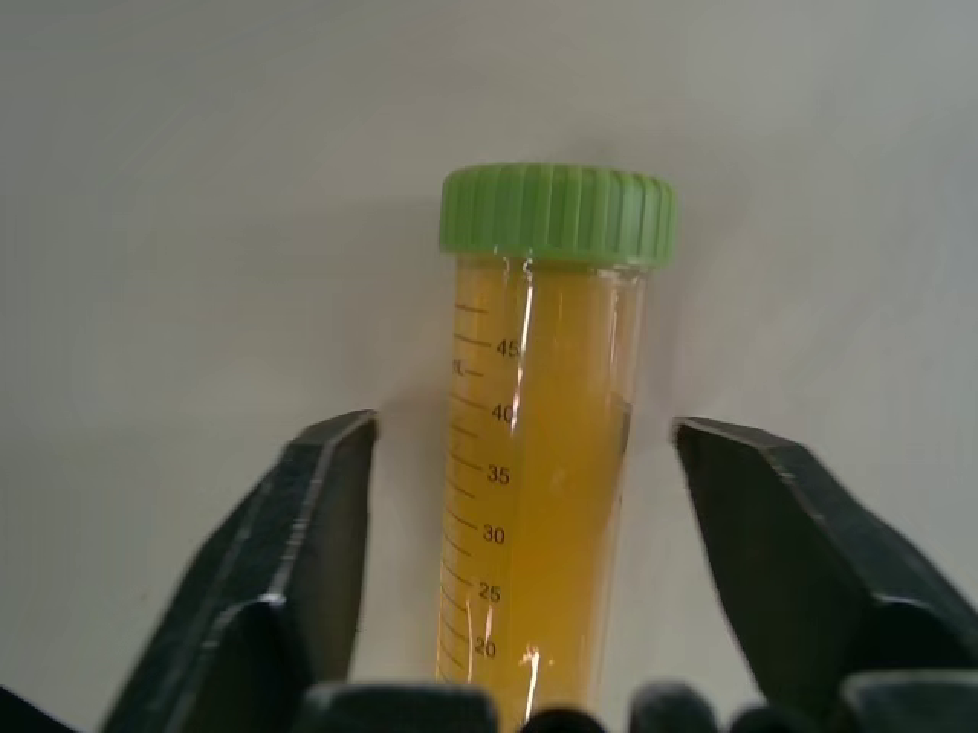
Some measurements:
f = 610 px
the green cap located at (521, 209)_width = 0.013 m
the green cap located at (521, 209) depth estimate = 0.084 m
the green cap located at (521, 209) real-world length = 0.035 m
